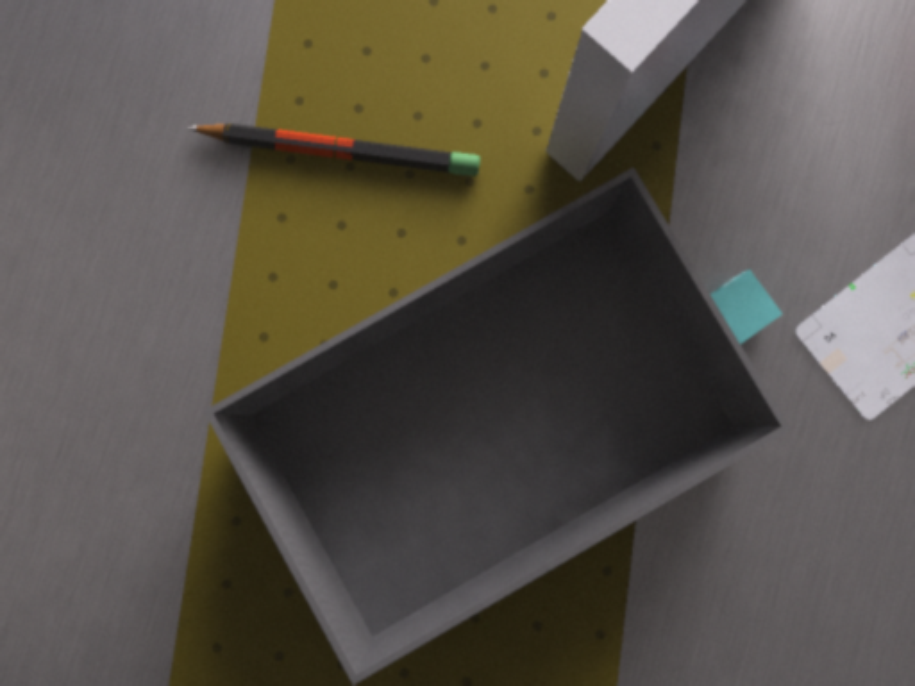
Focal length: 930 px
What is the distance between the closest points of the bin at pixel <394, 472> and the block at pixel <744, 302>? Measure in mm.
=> 10 millimeters
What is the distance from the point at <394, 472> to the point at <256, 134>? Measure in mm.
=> 169 millimeters
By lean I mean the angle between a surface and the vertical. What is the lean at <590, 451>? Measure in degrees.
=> 90 degrees
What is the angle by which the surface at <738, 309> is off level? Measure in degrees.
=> 0 degrees
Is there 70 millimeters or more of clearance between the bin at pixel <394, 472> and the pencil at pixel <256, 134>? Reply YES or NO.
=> NO
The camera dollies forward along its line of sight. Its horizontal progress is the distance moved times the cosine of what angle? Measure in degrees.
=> 85 degrees
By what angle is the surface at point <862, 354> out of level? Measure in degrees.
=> 0 degrees
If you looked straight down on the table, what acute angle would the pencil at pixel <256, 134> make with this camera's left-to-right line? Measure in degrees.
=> 8 degrees
